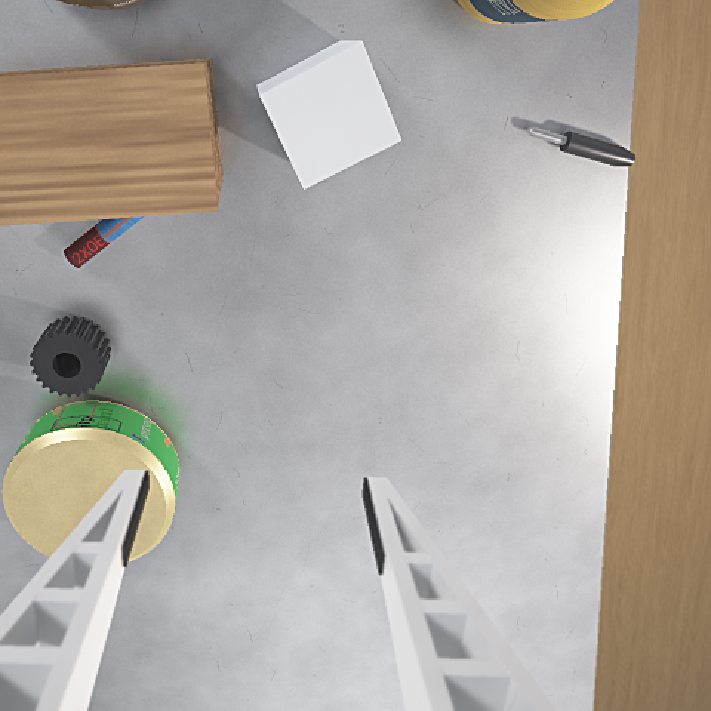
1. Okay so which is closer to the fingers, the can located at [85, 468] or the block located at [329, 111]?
block
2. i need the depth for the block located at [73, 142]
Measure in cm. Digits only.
23.6
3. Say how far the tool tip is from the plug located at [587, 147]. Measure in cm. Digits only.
23.7
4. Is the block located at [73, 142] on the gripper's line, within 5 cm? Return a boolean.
False
